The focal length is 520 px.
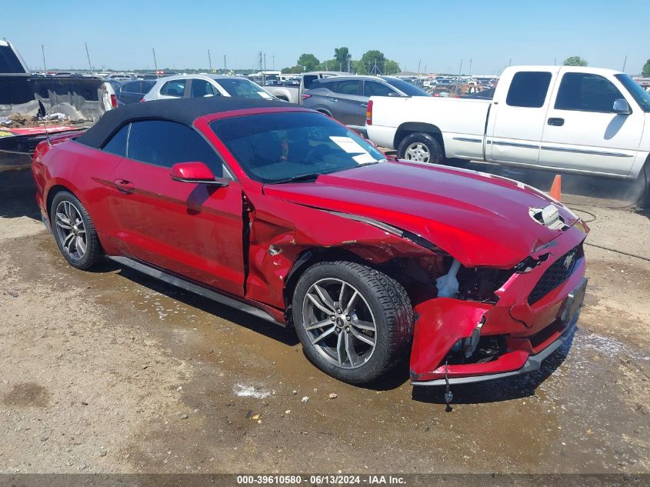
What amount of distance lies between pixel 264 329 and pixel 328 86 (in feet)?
31.7

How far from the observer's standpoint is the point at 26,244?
579 centimetres

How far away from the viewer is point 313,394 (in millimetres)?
3150

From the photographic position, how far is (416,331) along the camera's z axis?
2.86 m

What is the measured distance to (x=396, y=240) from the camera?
2781 mm

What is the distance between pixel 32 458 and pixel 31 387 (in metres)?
0.71

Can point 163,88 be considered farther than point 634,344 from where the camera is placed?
Yes

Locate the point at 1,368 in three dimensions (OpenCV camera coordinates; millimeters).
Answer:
(-2131, 827, 3412)

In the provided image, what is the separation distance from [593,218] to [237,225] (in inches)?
218

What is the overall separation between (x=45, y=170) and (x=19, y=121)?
3.23m

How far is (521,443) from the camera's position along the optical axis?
2740 millimetres

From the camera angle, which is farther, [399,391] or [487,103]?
[487,103]

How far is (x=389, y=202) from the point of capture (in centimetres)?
310

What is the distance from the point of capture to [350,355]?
3150 mm

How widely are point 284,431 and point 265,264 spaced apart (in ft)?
3.44

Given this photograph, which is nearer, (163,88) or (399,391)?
(399,391)

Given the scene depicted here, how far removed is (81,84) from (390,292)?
286 inches

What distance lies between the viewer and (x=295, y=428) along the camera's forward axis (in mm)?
2854

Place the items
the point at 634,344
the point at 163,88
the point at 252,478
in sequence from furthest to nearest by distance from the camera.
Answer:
the point at 163,88 > the point at 634,344 > the point at 252,478

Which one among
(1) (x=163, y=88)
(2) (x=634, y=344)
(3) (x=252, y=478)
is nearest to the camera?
(3) (x=252, y=478)

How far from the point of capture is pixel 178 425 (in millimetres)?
2877

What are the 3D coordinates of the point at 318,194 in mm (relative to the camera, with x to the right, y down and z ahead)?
(-38, -307, 3227)

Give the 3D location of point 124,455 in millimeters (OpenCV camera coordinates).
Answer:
(-1030, 1085, 2654)
